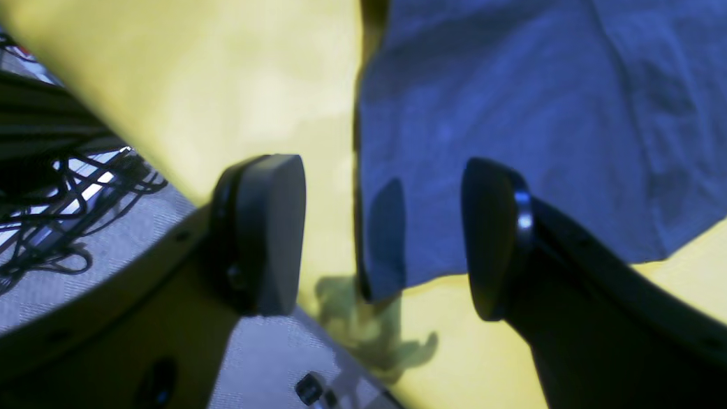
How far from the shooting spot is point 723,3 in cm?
22.6

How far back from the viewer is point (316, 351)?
94.4 cm

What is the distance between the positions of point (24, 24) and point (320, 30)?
90 millimetres

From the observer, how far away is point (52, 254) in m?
0.712

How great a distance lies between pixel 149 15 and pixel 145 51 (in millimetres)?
11

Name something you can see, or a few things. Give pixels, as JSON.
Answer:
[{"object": "sleeve", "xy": [559, 86]}]

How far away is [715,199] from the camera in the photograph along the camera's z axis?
25.1 cm

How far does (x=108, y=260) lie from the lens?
75.1cm

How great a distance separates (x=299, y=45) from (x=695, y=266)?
314 mm

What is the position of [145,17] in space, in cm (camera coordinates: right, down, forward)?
(-6.9, -5.9, 12.2)

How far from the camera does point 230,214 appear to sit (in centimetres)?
7.9

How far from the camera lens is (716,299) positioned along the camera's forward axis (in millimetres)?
288

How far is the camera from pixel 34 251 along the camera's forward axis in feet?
2.296

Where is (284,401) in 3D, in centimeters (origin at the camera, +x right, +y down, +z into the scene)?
(-18.7, 47.1, 92.9)
